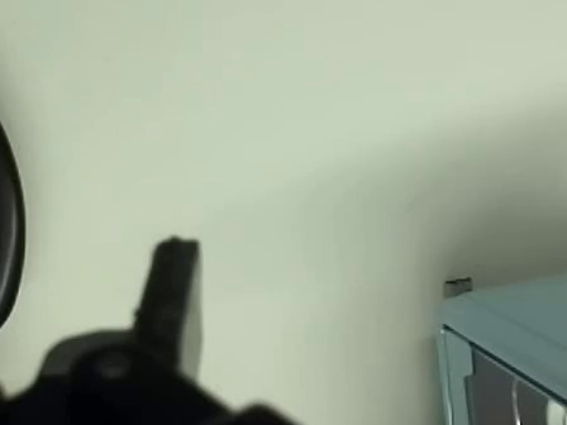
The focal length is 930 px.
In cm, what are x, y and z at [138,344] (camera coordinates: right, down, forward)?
(-1.9, 1.7, 12.2)

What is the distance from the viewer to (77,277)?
0.50m

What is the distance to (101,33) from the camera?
0.48 m

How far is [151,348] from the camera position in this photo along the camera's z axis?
0.12 m

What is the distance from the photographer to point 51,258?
0.49 metres

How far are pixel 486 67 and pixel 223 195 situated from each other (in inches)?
6.80

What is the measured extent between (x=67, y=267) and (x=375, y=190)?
0.18m

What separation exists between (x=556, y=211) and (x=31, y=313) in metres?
0.32

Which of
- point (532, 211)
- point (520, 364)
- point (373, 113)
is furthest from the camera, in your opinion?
point (532, 211)

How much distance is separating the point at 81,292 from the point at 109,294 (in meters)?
0.01

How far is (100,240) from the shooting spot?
0.50m

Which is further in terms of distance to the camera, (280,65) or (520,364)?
(280,65)

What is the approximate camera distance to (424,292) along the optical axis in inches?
21.83

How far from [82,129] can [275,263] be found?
13.1 centimetres

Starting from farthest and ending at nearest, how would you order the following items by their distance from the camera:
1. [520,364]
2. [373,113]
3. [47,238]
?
[373,113] > [47,238] > [520,364]

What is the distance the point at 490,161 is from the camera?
1.813ft

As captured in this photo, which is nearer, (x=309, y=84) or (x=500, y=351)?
(x=500, y=351)

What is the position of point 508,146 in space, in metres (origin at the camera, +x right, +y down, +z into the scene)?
(0.134, -0.040, 0.554)

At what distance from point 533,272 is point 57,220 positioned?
286 mm

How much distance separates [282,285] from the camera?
0.53 meters

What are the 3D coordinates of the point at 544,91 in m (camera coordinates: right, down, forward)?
(0.156, -0.073, 0.555)

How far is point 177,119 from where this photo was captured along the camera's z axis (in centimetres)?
49.7

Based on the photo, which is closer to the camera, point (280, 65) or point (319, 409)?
point (280, 65)
